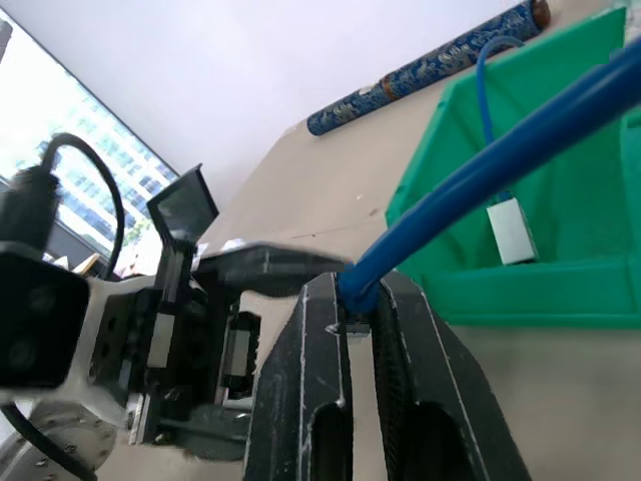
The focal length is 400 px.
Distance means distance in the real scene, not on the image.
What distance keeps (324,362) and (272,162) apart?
722 millimetres

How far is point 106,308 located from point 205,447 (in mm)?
68

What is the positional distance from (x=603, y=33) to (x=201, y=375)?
270 millimetres

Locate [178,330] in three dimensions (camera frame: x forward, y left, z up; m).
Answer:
(0.162, 0.056, -0.037)

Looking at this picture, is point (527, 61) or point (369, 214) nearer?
point (527, 61)

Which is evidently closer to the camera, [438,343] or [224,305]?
[438,343]

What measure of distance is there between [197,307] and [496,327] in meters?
0.15

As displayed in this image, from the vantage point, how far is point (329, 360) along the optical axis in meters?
0.06

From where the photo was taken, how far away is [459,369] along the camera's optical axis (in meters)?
0.06

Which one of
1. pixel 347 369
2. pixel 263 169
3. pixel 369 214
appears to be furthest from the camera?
pixel 263 169

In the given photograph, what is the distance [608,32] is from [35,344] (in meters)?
0.31

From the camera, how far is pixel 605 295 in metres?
0.15

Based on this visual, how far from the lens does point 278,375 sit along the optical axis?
6.4 centimetres

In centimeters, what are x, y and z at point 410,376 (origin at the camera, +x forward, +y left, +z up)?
(6.1, -1.5, -2.1)

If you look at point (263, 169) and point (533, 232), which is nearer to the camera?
point (533, 232)

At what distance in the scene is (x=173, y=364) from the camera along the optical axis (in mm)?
157

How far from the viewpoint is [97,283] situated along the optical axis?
158 millimetres

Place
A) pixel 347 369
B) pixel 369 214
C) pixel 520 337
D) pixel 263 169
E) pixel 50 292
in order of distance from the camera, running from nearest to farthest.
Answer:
pixel 347 369, pixel 50 292, pixel 520 337, pixel 369 214, pixel 263 169

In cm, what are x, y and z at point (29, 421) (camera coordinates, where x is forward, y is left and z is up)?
(19.1, 14.0, -8.8)

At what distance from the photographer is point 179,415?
14.0cm

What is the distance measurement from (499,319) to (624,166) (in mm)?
84

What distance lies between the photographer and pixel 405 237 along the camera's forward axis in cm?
6.6

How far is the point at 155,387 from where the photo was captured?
0.15m
